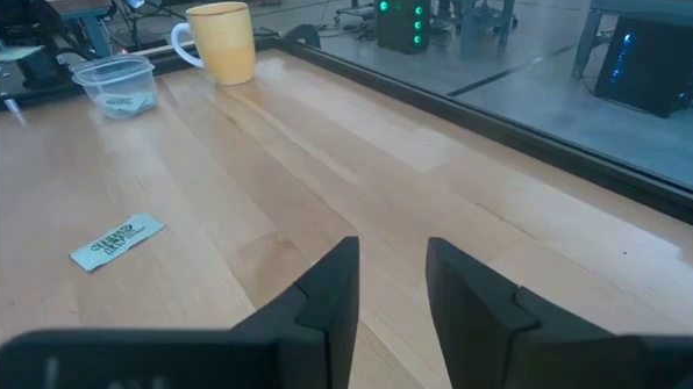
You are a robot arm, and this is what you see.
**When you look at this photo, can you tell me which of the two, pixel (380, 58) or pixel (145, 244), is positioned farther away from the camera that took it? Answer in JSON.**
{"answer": "pixel (380, 58)"}

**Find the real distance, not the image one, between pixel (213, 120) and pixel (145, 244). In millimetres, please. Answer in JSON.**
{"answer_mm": 226}

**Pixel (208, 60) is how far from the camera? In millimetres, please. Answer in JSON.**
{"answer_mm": 552}

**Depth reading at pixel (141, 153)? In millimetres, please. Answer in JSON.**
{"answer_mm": 425}

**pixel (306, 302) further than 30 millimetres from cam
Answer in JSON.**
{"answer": true}

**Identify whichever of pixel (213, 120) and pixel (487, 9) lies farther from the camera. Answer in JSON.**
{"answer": "pixel (487, 9)"}

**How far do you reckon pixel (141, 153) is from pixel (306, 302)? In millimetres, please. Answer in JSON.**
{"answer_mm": 426}

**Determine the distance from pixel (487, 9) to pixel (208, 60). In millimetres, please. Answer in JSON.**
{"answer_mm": 3400}

